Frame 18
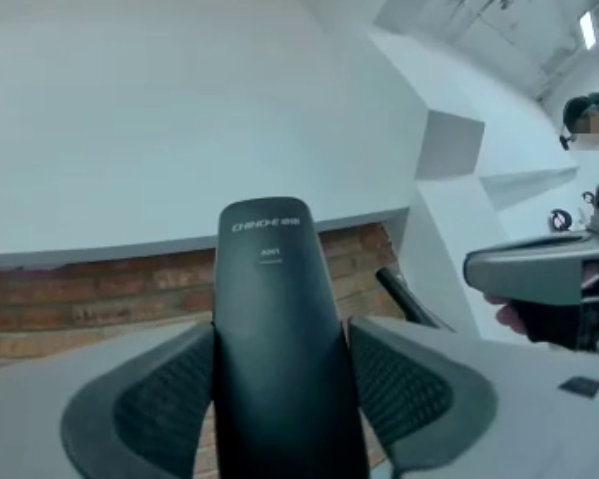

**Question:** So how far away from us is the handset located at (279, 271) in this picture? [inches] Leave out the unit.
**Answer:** 4.1

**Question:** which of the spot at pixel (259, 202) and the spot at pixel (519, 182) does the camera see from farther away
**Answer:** spot at pixel (519, 182)

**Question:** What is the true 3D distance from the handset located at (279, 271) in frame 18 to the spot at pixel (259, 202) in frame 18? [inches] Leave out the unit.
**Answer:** 1.4

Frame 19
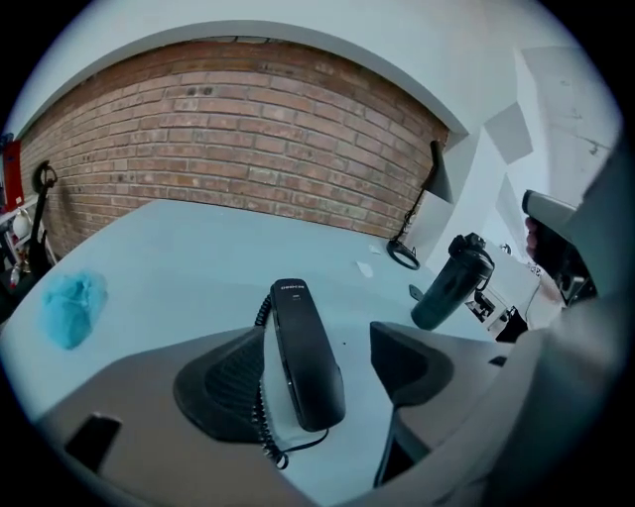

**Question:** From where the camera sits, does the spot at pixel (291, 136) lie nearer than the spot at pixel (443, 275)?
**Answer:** No

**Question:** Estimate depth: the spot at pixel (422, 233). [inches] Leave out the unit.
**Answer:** 26.9

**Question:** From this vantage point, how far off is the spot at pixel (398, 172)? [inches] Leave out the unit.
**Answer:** 23.3

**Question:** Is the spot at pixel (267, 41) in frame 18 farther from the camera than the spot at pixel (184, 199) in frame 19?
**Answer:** Yes

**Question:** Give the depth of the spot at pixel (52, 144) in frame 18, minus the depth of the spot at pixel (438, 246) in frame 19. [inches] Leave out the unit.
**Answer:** -9.1

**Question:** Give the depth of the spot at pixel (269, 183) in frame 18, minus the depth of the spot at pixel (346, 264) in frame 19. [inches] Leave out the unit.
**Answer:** 6.5

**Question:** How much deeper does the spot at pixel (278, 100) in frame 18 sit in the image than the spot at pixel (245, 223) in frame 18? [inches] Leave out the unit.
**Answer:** 22.9

